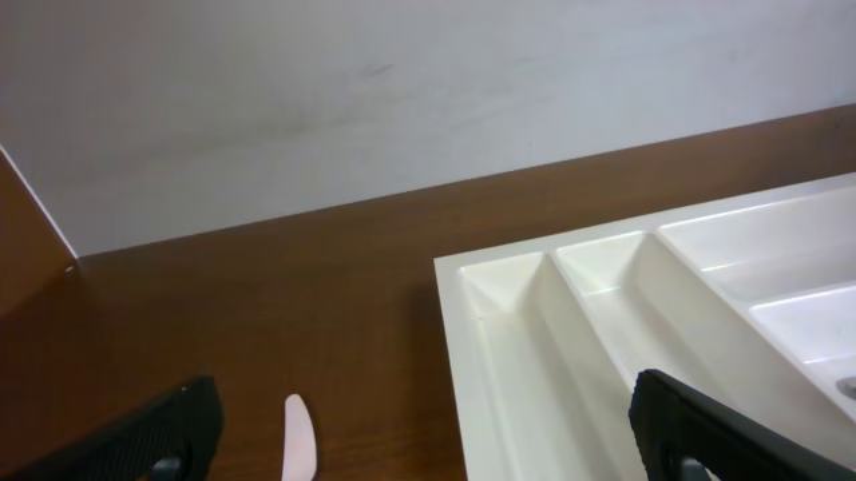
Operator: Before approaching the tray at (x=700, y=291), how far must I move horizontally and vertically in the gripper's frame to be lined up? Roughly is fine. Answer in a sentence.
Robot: Shift 18 centimetres right and 8 centimetres down.
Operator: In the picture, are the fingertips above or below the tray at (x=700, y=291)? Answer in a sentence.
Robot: In the picture, the fingertips are below the tray at (x=700, y=291).
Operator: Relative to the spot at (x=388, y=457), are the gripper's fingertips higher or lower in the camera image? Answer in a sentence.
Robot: In the camera image, the gripper's fingertips appear higher than the spot at (x=388, y=457).
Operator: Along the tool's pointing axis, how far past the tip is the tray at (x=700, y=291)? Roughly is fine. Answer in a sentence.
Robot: That'd be 17 centimetres.
